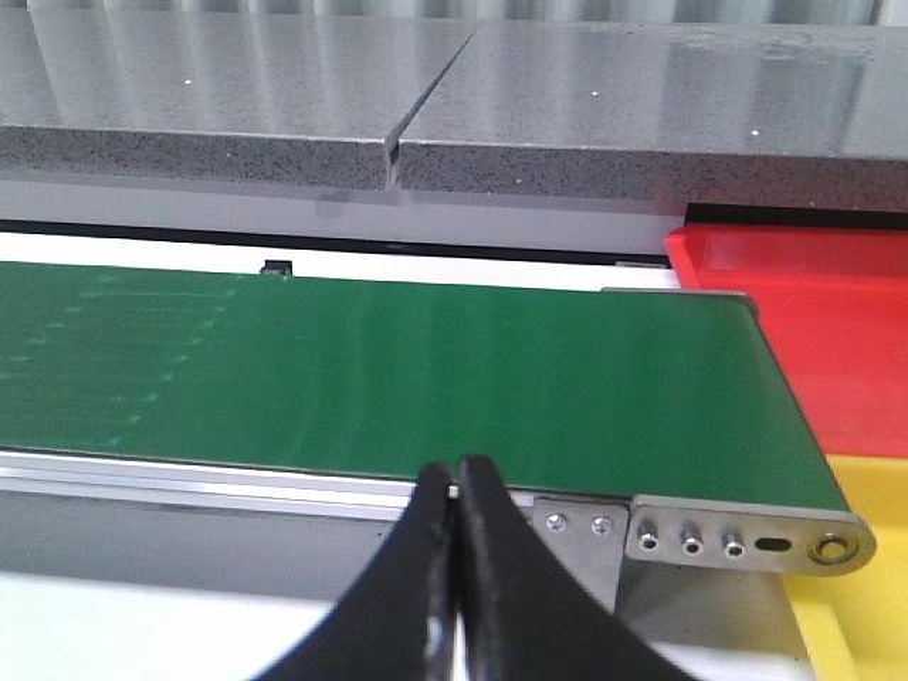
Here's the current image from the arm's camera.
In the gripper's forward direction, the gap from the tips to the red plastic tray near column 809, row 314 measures 36.1 cm.
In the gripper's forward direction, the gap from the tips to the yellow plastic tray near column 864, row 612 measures 13.3 cm.
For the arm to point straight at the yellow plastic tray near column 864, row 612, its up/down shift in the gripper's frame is 14.1 cm down.
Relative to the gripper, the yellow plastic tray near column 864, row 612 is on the right.
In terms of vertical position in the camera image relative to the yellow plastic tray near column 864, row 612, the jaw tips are further up.
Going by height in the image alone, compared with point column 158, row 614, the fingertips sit higher.
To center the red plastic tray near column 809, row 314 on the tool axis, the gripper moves 24.2 cm to the right and 9.3 cm down.
